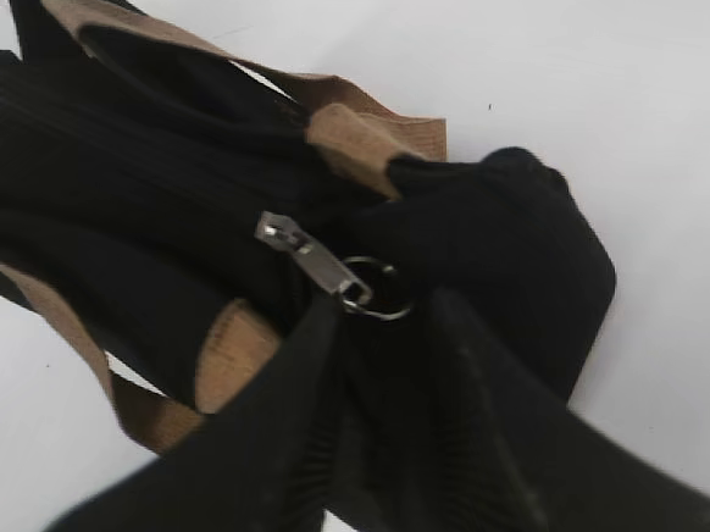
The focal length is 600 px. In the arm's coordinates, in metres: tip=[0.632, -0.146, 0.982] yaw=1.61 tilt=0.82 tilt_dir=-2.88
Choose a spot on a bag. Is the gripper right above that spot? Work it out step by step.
Bag: pixel (310, 398)
Going straight down, the gripper lands at: (476, 406)
Gap right in the picture: about -0.004 m
Gap up in the picture: about -0.013 m
Picture right, in the arm's axes = (cos(yaw), sin(yaw)) = (cos(1.61), sin(1.61)) = (-0.039, 0.999)
Picture up, in the arm's axes = (-sin(yaw), cos(yaw)) = (-0.999, -0.039)
Move = gap right * picture right + gap up * picture up = -0.004 * (-0.039, 0.999) + (-0.013) * (-0.999, -0.039) = (0.013, -0.003) m
New position = tip + move = (0.632, -0.146) + (0.013, -0.003) = (0.645, -0.149) m
Distance to move = sqrt(0.013^2 + (-0.003)^2) = 0.013 m
Lined up (within 0.02 m)? 0.013 < 0.02, so yes
